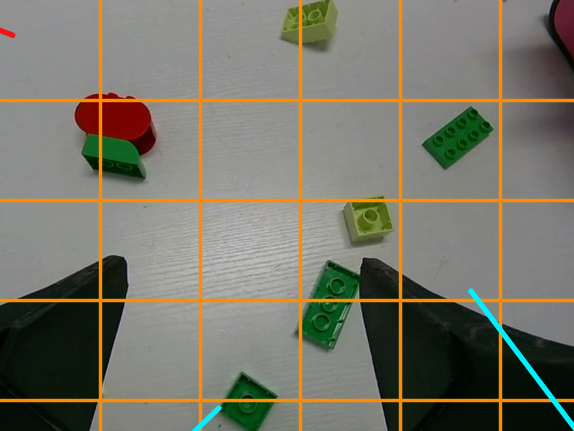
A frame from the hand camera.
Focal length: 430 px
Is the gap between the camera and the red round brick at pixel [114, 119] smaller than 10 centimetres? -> nope
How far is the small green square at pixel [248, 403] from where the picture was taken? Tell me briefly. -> 30.8 centimetres.
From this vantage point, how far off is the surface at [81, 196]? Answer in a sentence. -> I'd estimate 35.0 centimetres.
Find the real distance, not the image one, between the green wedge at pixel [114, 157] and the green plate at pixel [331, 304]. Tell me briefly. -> Around 21.2 centimetres, point to point.
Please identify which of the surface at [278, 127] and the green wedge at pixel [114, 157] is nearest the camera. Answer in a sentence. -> The closer one is the green wedge at pixel [114, 157].
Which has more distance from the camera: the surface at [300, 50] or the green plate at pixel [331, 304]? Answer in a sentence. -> The surface at [300, 50] is the more distant one.
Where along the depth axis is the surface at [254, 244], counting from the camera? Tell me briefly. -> Looks like 35.9 centimetres.
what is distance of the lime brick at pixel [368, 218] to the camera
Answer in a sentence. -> It's about 36.9 centimetres away.
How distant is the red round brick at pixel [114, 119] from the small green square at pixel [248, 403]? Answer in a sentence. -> The distance is about 24.9 centimetres.
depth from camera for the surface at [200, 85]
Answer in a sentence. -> Its depth is about 39.8 centimetres.
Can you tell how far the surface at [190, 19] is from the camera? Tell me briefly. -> Looks like 41.9 centimetres.
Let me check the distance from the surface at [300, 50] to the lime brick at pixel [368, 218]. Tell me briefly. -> Close to 18.5 centimetres.
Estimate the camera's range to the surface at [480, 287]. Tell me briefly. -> Roughly 37.4 centimetres.
